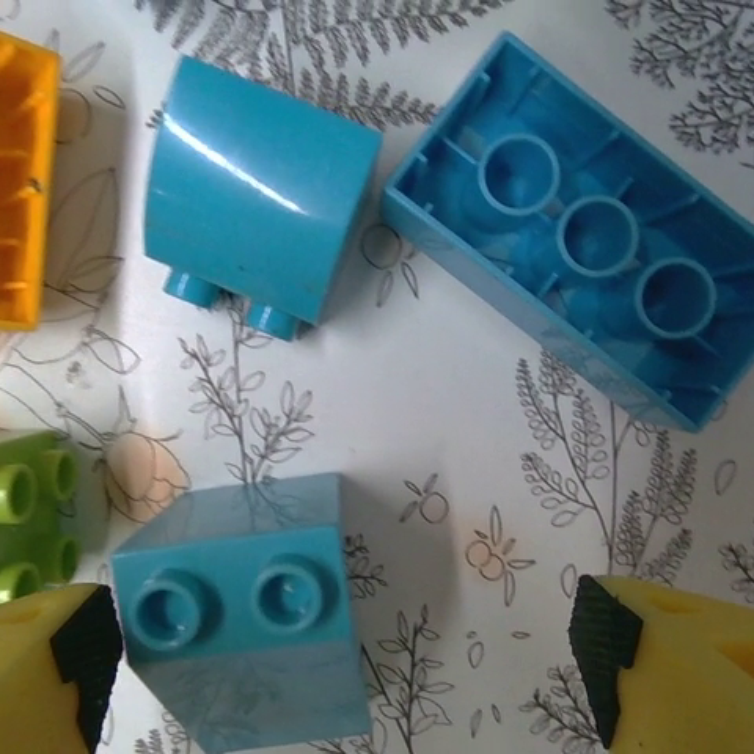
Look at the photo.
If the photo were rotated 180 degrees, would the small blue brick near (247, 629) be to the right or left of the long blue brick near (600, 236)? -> right
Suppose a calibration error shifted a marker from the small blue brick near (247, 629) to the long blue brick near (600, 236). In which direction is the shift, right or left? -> right
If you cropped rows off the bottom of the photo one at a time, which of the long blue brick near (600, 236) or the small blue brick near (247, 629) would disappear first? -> the small blue brick
